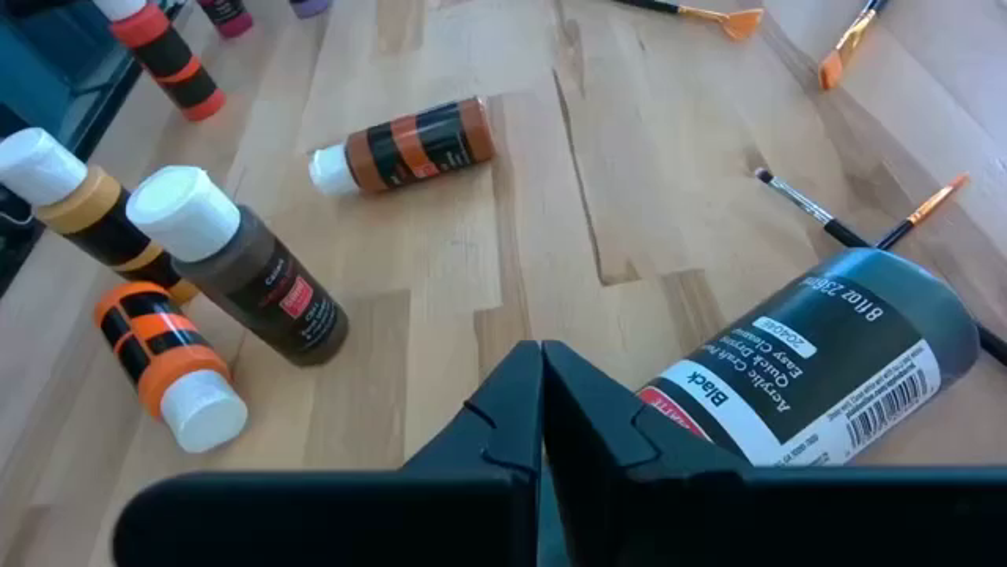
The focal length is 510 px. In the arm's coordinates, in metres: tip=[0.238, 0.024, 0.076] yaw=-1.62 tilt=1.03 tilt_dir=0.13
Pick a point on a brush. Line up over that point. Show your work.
Brush: at (829, 70)
Spot straight below the gripper: (603, 478)
Offset right in the image ≈ 0.137 m
Offset up in the image ≈ 0.186 m
Image right, in the arm's axes = (cos(yaw), sin(yaw)) = (cos(-1.62), sin(-1.62)) = (-0.049, -0.999)
Image up, in the arm's axes = (-sin(yaw), cos(yaw)) = (0.999, -0.049)
Move = offset right × image right + offset up × image up = 0.137 × (-0.049, -0.999) + 0.186 × (0.999, -0.049) = (0.179, -0.146) m
Goal = tip + move = (0.238, 0.024) + (0.179, -0.146) = (0.417, -0.122) m
Length of the move = √(0.179² + (-0.146)²) = 0.231 m
Lined up before the move (within 0.02 m)? 0.231 ≥ 0.02, so no
